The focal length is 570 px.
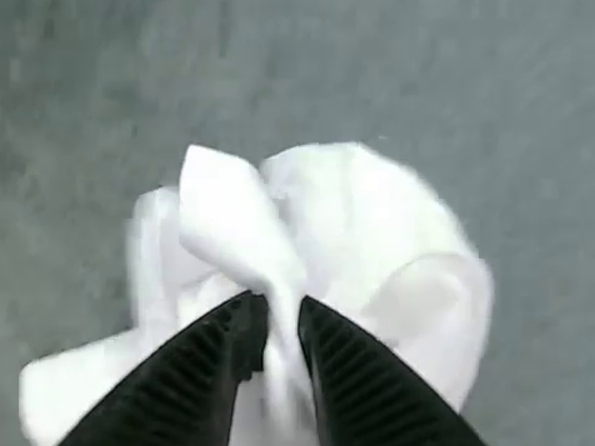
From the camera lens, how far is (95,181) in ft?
0.853

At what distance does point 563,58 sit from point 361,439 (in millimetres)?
281

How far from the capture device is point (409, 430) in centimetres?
9.2

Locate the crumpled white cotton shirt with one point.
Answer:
(331,239)

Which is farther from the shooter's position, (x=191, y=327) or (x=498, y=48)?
(x=498, y=48)

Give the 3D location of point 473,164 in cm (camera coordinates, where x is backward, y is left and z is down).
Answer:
(-30.6, -9.5, -3.2)

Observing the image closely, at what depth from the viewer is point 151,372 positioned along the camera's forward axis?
4.05 inches

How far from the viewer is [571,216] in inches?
12.77

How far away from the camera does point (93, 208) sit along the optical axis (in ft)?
0.859

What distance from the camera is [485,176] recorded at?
1.014 ft

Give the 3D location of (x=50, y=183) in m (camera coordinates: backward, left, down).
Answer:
(-0.256, 0.109, -0.018)

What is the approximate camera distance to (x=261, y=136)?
0.901 feet

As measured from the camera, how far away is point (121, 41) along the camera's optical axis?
0.825 feet

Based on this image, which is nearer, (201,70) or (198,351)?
(198,351)

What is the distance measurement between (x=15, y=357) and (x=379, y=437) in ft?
0.753

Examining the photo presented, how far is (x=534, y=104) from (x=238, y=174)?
0.207 meters

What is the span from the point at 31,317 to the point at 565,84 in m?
0.297
